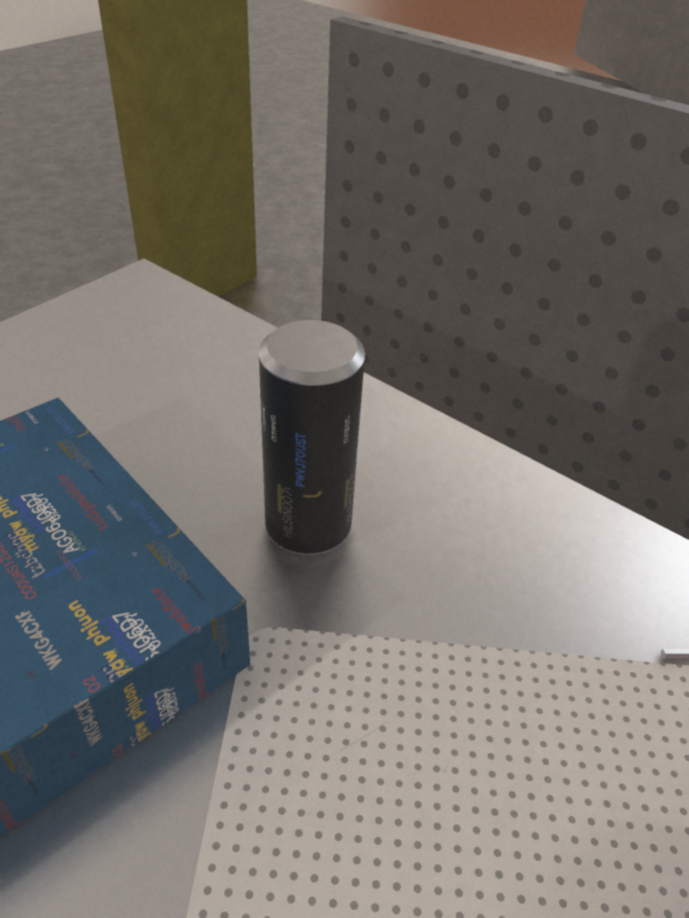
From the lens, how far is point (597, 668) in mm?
398

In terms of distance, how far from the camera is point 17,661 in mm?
321

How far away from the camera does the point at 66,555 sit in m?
0.364

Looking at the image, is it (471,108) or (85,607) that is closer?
(85,607)

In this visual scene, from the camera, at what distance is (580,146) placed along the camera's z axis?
0.662 meters

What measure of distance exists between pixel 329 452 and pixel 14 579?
16.3 cm

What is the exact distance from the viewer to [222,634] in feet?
1.159

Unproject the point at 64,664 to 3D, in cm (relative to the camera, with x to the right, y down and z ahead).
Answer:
(-12.0, 8.8, 32.1)

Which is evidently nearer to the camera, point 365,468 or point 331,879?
point 331,879

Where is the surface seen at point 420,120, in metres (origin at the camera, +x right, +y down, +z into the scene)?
(0.076, -0.339, 0.750)

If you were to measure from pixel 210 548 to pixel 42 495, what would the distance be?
0.331 ft

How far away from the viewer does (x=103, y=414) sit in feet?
1.739

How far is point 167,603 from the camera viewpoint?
346mm

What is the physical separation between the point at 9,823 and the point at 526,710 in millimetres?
244

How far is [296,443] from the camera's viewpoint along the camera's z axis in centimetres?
38.1

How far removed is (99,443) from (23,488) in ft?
0.158

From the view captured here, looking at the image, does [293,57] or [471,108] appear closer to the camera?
[471,108]
